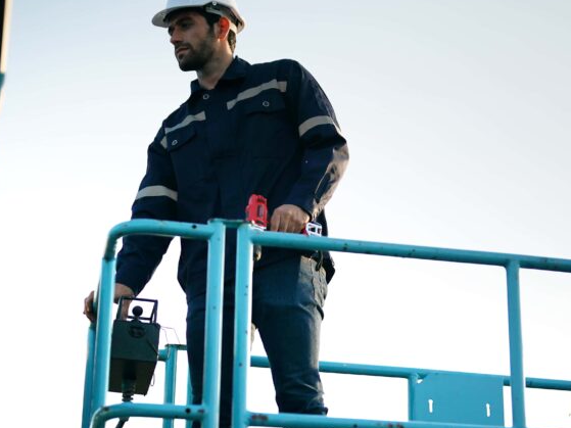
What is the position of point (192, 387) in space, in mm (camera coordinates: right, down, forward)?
(-363, 680, 5241)

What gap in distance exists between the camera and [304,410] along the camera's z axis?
188 inches

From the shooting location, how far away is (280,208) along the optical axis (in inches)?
193

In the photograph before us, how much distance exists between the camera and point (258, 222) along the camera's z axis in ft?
15.6

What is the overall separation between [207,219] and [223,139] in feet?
1.08

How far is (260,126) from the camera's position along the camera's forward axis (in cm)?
540

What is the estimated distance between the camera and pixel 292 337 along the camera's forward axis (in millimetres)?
4870

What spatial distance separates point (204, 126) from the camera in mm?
5524

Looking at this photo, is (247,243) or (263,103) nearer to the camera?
(247,243)

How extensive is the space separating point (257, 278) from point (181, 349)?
96cm

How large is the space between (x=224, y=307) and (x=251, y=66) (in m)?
1.12

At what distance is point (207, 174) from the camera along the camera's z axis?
543cm

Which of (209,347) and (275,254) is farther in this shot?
(275,254)

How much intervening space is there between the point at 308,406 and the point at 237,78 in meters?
1.48

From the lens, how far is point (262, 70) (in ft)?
18.2

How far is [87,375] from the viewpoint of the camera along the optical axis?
5.13 metres

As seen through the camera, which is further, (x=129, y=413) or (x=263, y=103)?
(x=263, y=103)

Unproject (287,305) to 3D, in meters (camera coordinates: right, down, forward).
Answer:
(0.01, 0.34, 4.91)

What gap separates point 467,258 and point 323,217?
853 mm

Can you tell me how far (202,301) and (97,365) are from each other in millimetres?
722

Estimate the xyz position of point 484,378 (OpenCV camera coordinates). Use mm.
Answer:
(864, 715, 5745)
